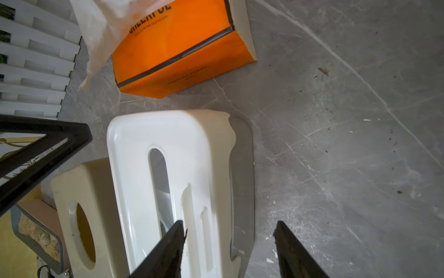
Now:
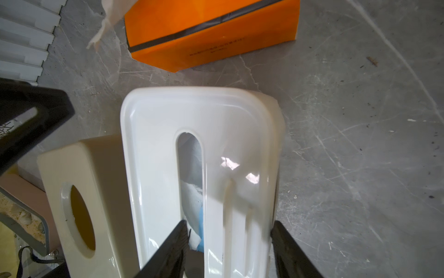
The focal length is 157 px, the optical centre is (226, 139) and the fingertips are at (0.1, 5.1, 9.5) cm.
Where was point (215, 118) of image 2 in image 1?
[171, 134]
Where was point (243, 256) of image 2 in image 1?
[204, 254]
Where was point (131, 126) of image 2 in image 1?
[115, 147]
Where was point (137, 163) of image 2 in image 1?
[121, 177]
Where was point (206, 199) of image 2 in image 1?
[174, 205]
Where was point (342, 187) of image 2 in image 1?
[315, 189]
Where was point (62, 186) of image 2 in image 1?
[70, 204]
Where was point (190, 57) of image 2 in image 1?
[169, 85]
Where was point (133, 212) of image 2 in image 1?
[121, 221]
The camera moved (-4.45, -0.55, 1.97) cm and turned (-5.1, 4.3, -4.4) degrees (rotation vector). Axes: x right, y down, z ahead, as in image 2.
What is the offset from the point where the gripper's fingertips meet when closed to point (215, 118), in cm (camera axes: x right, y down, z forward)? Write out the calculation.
Match in image 1: (171, 134)
Lens distortion: small
Without the rotation = (171, 134) rotated by (5.1, -4.3, 4.4) degrees = (158, 115)
Shift in x = 158 - 215 = -57 px
Pixels from centre = 158 - 226 = -68 px
Depth = (focal length * move right - pixels from centre * move ahead) / shift = (157 * (-4.45) - (-68) * 1.97) / (-57) = (-698.65 - (-133.96)) / (-57) = -564.69 / (-57) = 9.9 cm
Right of the camera = (x - centre x) * depth / focal length = (215 - 226) * 9.9 / 157 = -0.7 cm
Down from the camera = (y - centre y) * depth / focal length = (118 - 139) * 9.9 / 157 = -1.3 cm
Offset = (right, down, depth) - fingertips = (-0.7, -1.3, 9.9) - (0.1, 5.1, 9.5) = (-0.8, -6.4, 0.4) cm
If I closed now, would that point be between the fingertips? no
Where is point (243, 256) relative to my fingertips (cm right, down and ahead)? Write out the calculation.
Match in image 1: (204, 254)
Lens distortion: small
Without the rotation = (204, 254) rotated by (5.1, -4.3, 4.4) degrees = (186, 233)
Shift in x = 186 - 243 = -57 px
Pixels from centre = 186 - 226 = -40 px
Depth = (focal length * move right - pixels from centre * move ahead) / shift = (157 * (-4.45) - (-40) * 1.97) / (-57) = (-698.65 - (-78.8)) / (-57) = -619.85 / (-57) = 10.9 cm
Right of the camera ~ 1.2 cm
Down from the camera ~ 7.6 cm
Offset = (right, down, depth) - fingertips = (1.2, 7.6, 10.9) - (0.1, 5.1, 9.5) = (1.1, 2.5, 1.4) cm
If I closed now, would that point be between the fingertips? no
